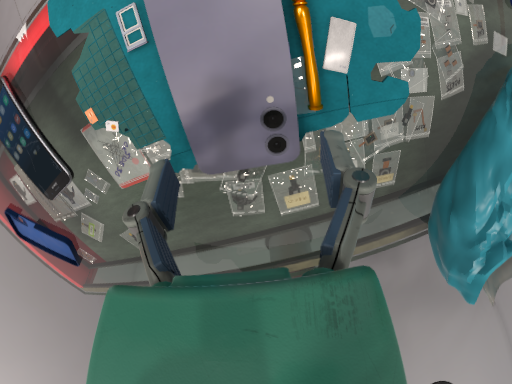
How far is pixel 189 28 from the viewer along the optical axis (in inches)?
3.74

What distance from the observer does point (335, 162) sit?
0.310ft

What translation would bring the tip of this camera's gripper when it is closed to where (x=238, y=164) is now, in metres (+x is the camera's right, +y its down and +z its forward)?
(-0.006, -0.004, 0.033)

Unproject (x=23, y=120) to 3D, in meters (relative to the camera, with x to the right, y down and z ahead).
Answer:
(-0.221, -0.068, 0.113)

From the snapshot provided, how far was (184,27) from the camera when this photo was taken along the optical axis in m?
0.094

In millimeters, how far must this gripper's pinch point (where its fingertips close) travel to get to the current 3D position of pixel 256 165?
35

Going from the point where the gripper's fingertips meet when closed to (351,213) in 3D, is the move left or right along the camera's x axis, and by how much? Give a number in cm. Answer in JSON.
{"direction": "right", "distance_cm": 4.0}

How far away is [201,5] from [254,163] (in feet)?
0.371

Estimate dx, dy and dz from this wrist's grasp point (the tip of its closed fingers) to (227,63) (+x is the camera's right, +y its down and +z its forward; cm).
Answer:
(-1.0, -5.9, -1.5)

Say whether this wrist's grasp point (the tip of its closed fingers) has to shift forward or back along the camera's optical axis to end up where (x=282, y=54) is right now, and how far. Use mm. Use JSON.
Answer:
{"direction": "back", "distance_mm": 18}

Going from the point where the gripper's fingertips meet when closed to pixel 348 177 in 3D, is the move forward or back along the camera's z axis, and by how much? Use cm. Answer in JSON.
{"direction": "back", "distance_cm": 4.1}

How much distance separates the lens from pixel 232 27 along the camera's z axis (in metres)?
0.097

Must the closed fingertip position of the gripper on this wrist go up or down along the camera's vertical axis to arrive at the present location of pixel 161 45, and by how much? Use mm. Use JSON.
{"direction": "up", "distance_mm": 71}

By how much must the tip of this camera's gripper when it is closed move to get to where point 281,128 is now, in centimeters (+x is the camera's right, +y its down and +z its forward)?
(2.4, -2.6, 1.4)

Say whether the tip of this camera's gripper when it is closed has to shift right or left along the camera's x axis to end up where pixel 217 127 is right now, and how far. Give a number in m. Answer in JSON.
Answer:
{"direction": "left", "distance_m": 0.019}

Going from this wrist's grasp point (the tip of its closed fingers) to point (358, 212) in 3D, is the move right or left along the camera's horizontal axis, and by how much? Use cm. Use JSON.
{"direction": "right", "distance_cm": 4.7}

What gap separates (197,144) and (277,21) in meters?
0.096

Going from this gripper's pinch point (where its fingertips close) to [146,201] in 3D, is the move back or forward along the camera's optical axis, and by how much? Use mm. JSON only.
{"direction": "back", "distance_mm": 29}

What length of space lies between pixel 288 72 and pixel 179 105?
7.1cm

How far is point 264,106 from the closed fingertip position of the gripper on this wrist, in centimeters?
4.0
